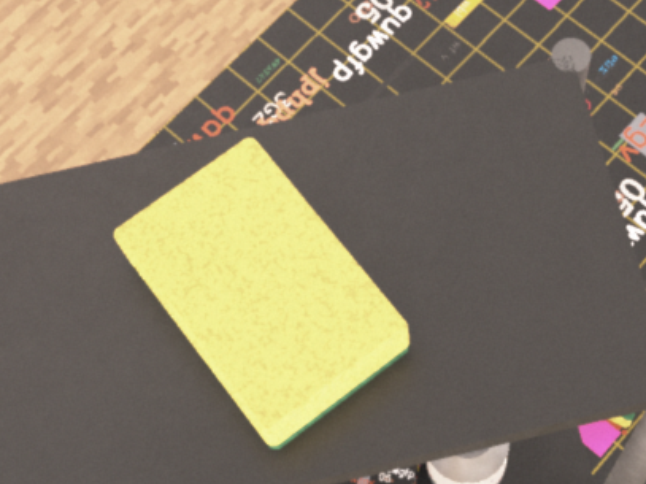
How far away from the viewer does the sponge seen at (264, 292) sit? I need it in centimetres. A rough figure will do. 51
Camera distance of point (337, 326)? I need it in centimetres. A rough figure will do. 50
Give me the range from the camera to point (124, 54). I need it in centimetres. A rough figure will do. 228
